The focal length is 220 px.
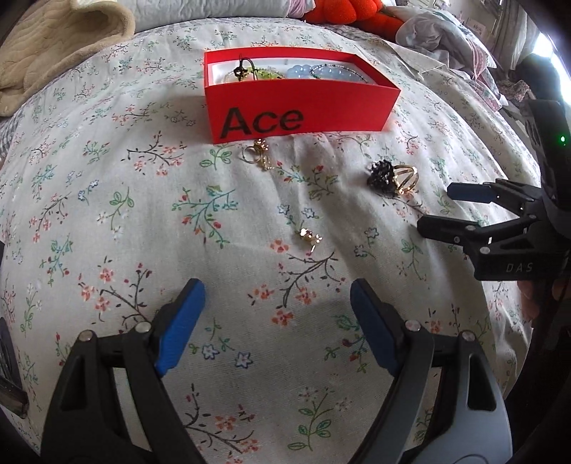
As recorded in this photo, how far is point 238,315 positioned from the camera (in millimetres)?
108

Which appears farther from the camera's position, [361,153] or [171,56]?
[171,56]

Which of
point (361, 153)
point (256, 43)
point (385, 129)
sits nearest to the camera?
point (361, 153)

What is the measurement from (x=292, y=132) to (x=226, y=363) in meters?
0.18

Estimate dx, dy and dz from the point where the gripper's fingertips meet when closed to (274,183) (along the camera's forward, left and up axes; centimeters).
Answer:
(3.0, 0.1, 6.5)

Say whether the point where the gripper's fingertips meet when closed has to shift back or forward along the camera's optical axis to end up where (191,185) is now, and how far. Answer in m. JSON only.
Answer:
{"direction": "forward", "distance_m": 0.021}

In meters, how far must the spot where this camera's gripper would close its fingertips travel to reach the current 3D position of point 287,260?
0.01

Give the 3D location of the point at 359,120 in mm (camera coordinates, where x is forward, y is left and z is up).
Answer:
(186, -81, 102)

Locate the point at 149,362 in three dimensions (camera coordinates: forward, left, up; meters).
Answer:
(0.051, 0.040, -0.044)

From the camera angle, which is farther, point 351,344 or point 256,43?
point 256,43

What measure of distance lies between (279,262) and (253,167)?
79 mm

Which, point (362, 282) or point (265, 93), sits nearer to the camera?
point (362, 282)

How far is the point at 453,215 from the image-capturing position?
0.506 feet

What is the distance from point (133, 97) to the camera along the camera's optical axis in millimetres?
205

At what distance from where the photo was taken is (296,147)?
178mm

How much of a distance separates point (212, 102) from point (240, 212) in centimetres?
8.4

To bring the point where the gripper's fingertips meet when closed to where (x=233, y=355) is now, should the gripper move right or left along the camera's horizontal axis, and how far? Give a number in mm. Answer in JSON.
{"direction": "left", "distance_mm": 21}

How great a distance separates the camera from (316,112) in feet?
0.56

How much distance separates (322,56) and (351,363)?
0.934 feet

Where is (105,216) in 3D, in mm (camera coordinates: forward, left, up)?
(127, 126, 7)

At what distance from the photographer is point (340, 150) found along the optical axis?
173mm

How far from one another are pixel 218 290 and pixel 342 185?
11.2 centimetres

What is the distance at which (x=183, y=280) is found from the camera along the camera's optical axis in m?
0.12

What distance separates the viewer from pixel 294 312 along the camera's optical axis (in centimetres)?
11.3

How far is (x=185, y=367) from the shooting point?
0.09 m

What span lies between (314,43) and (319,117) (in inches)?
13.66

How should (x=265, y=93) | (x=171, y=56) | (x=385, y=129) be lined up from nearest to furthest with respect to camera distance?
(x=265, y=93) < (x=385, y=129) < (x=171, y=56)
